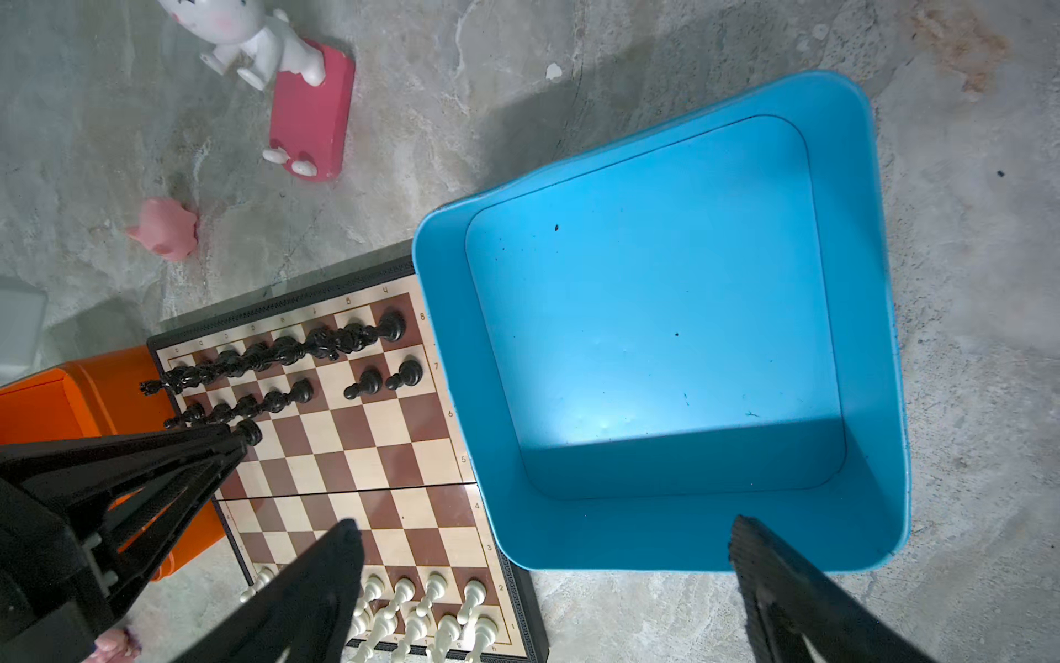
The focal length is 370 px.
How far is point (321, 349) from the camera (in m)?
0.252
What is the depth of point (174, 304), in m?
0.321
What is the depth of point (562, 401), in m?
0.236
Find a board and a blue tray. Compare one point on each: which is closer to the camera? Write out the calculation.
Board: pixel (366, 459), depth ≈ 27.5 cm
Blue tray: pixel (657, 291), depth ≈ 20.6 cm
Comparison: 20.6 < 27.5
Closer: blue tray
